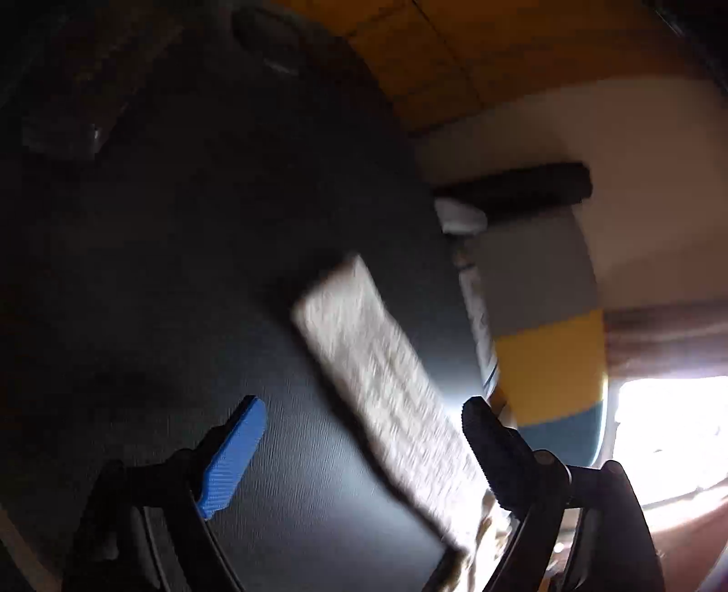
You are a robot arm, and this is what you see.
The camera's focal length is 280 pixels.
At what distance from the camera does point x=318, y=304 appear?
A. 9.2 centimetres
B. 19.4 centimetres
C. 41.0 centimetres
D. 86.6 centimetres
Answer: B.
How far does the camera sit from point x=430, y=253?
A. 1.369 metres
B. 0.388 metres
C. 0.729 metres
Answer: B.
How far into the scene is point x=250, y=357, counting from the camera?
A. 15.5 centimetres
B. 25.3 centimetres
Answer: A.
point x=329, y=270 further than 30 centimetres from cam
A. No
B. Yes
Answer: A.
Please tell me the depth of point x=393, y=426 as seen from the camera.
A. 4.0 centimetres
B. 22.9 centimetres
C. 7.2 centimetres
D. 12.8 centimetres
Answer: B.
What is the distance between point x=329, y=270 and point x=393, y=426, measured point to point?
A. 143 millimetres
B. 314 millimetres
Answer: A.
